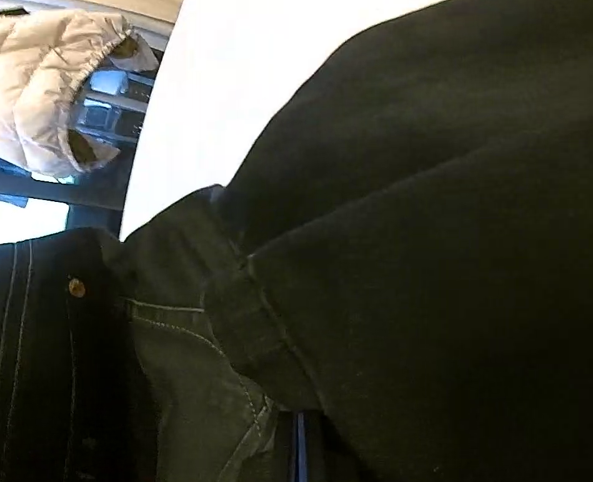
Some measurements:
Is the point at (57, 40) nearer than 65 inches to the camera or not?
yes
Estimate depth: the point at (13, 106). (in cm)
75.8 centimeters
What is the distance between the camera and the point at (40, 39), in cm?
76.6 centimeters
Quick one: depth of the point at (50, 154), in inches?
35.2 inches
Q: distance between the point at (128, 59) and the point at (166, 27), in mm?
424 millimeters
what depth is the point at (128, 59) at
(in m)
0.976 meters
